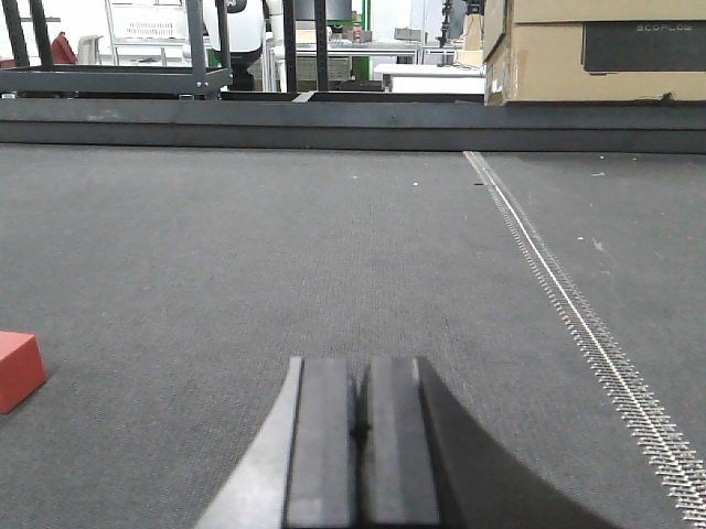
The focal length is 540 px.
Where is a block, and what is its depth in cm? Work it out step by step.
Location: (19, 369)
Endpoints: (23, 333), (23, 400)
Apparent size = 400 − 333 = 67 px
Actual size ≈ 4.0 cm
Depth = focal length × actual size ÷ apparent size = 540 × 4.0 ÷ 67 = 32.2 cm
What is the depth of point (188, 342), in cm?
39.1
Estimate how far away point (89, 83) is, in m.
1.649
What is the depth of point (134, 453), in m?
0.290
